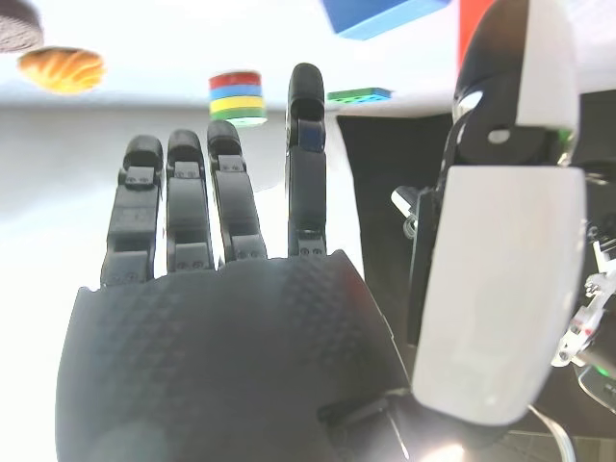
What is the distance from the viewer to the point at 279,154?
1.821 feet

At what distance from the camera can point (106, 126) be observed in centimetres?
36.9

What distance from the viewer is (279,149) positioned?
0.56 metres
